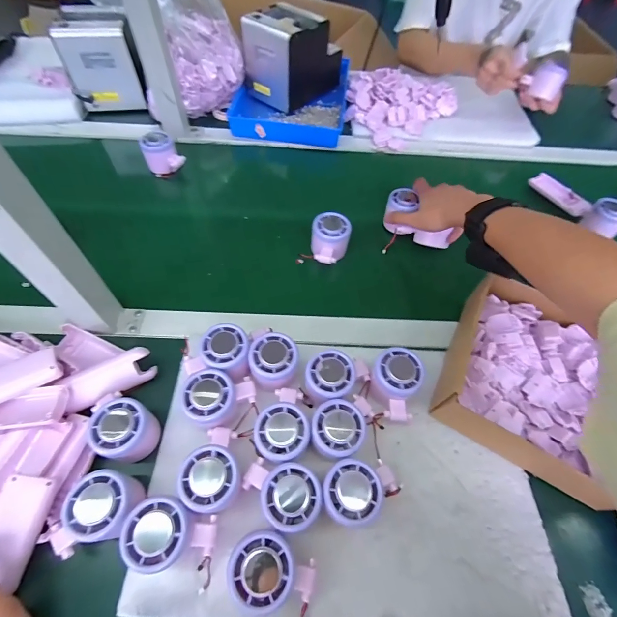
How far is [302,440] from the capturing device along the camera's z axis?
342mm

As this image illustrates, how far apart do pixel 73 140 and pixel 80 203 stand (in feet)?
0.43

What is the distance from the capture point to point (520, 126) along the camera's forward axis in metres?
0.75

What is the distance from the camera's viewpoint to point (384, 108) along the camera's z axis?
72.1 cm

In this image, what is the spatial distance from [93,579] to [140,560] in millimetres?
105

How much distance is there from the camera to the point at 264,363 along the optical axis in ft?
1.26

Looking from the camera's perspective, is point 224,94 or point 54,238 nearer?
point 54,238

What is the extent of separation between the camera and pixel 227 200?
32.81 inches

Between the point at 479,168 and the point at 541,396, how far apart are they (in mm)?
601

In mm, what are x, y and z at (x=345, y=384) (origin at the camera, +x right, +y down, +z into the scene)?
(40, 83, 375)

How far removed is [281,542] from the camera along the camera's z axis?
29.8 cm

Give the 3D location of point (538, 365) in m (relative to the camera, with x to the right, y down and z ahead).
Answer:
(0.277, 0.068, 0.418)

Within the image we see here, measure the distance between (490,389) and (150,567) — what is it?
1.207 ft

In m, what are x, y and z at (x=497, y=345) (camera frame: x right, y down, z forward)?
(0.227, 0.045, 0.417)

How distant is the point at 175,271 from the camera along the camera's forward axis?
99.1 centimetres

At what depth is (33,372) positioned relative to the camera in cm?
37.5

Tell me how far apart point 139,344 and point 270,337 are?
0.17m

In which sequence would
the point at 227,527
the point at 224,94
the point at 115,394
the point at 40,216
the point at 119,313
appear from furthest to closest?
1. the point at 224,94
2. the point at 119,313
3. the point at 115,394
4. the point at 227,527
5. the point at 40,216

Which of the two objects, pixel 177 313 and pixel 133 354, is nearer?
pixel 133 354

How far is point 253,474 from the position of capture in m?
0.34

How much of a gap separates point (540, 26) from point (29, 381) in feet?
4.07

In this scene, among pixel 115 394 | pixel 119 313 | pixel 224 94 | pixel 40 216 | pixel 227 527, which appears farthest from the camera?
pixel 224 94
